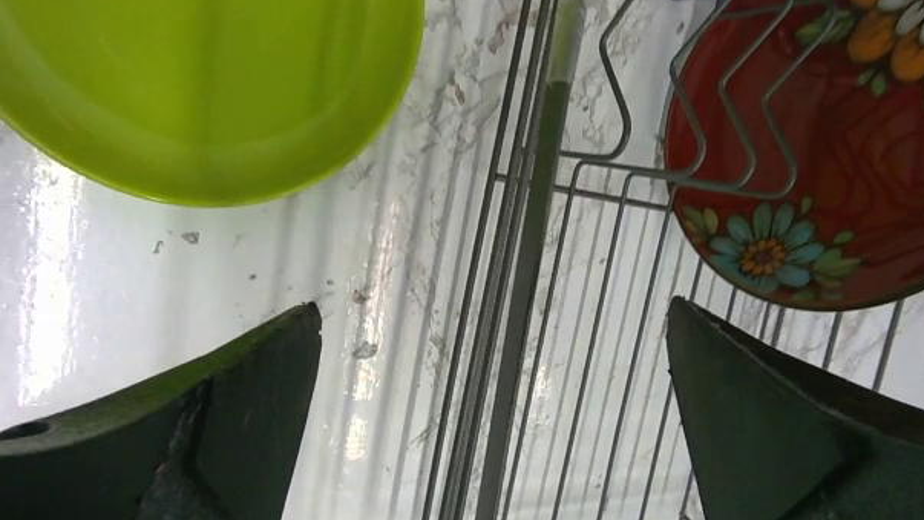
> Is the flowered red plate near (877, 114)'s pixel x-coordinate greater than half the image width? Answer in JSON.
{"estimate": "yes"}
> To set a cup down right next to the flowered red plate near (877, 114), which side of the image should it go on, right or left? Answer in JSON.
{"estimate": "right"}
